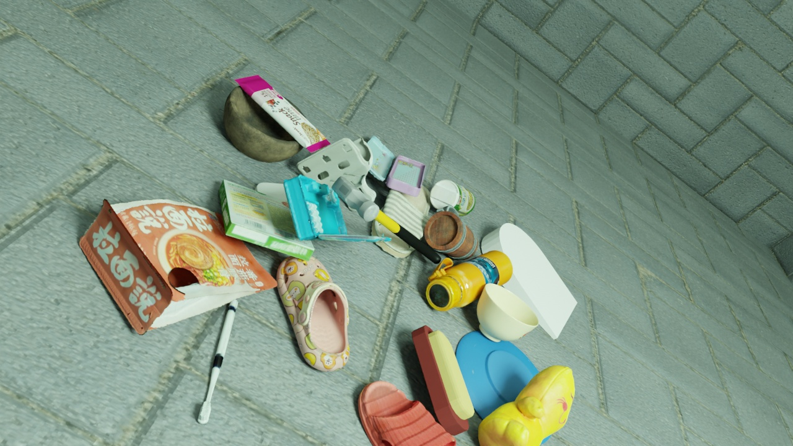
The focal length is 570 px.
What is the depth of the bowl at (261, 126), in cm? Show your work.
Edge pixels: (228, 95), (292, 156)
True size across the line of sight ≈ 16.5 cm
Size in pixels = √((292 - 228)² + (156 - 95)²) = 88 px
Distance from the camera = focal length · true size / size in pixels = 570 · 16.5 / 88 = 106.9 cm
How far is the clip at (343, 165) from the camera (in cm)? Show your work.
Edge pixels: (297, 167), (375, 192)
True size across the line of sight ≈ 15.8 cm
Size in pixels = √((375 - 297)² + (192 - 167)²) = 82 px
Distance from the camera = focal length · true size / size in pixels = 570 · 15.8 / 82 = 109.8 cm
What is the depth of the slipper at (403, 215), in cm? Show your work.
Edge pixels: (422, 186), (389, 253)
True size across the line of sight ≈ 15.5 cm
Size in pixels = √((422 - 389)² + (253 - 186)²) = 75 px
Distance from the camera = focal length · true size / size in pixels = 570 · 15.5 / 75 = 117.8 cm
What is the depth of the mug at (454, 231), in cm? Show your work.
Edge pixels: (431, 215), (467, 258)
True size across the line of sight ≈ 11.5 cm
Size in pixels = √((467 - 431)² + (258 - 215)²) = 56 px
Distance from the camera = focal length · true size / size in pixels = 570 · 11.5 / 56 = 117.1 cm
